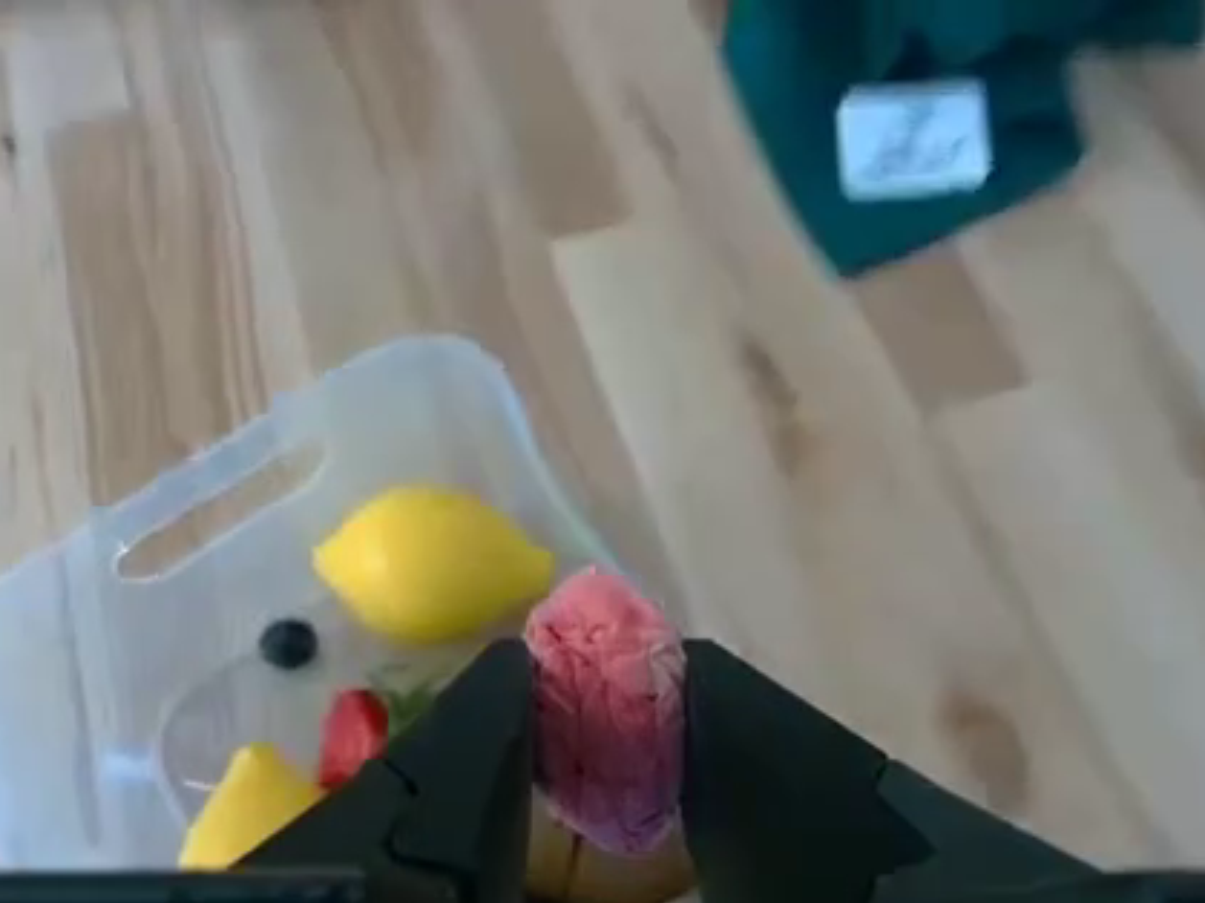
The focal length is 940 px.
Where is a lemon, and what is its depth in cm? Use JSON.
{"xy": [432, 565], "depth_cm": 23.6}
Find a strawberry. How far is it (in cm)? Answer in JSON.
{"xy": [358, 720], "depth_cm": 22.9}
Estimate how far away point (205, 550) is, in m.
0.28
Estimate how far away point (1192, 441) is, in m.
0.28
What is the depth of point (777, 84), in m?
0.33
